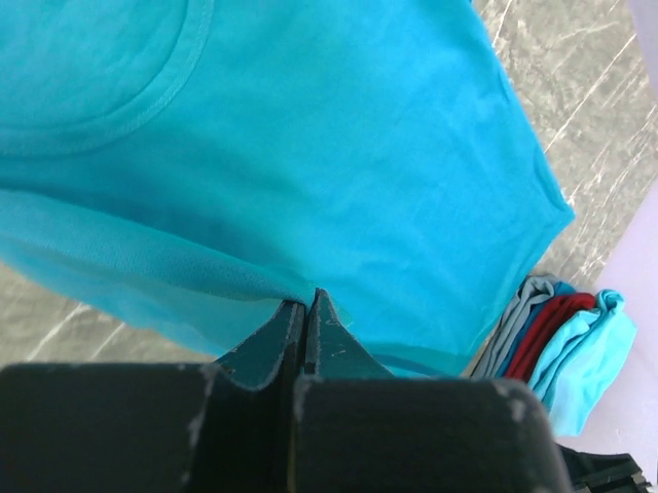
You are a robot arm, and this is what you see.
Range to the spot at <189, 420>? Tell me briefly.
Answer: Close to 1.3 inches.
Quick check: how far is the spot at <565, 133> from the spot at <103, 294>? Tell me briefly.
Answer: Best guess: 20.0 inches.
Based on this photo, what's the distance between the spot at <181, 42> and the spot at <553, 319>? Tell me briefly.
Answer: ~19.9 inches
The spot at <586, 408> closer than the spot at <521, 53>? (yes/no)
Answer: No.
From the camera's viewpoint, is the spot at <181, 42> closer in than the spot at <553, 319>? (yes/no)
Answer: Yes.
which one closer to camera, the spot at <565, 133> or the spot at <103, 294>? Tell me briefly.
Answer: Going with the spot at <103, 294>.
